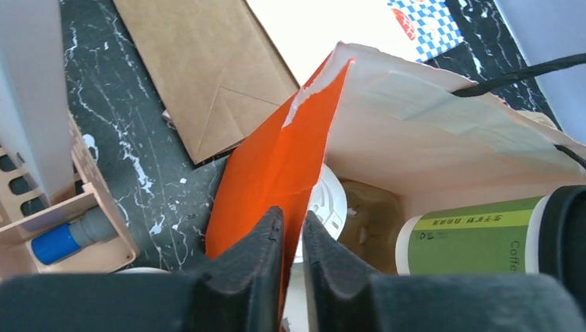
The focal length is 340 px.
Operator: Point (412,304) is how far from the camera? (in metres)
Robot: Close to 0.031 m.
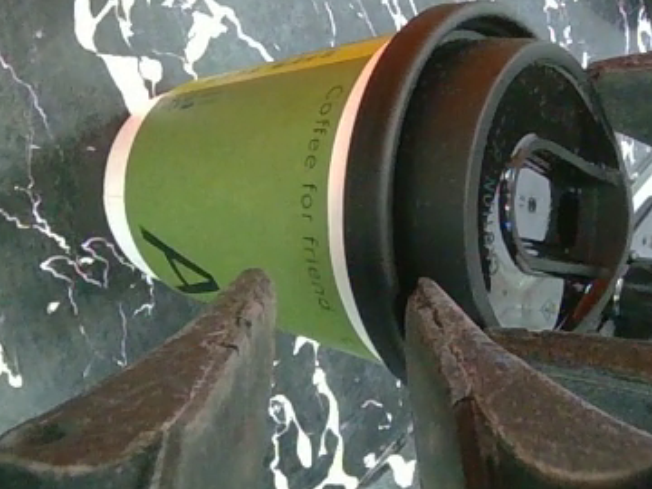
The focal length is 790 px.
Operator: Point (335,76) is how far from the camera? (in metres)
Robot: Close to 0.165 m.
